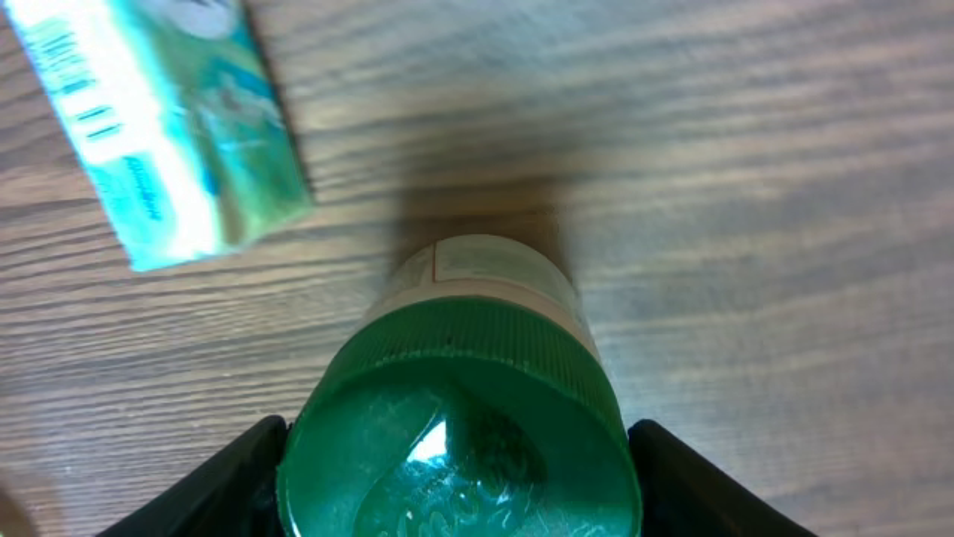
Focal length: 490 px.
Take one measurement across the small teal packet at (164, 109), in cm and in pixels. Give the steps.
Real size ≈ 5.2 cm
Opposite edges: (73, 143), (265, 73)
Size in the image = √((265 - 73)² + (143 - 73)²) = 204 px
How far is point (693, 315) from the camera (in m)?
0.16
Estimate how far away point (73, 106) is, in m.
0.10
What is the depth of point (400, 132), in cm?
15.0
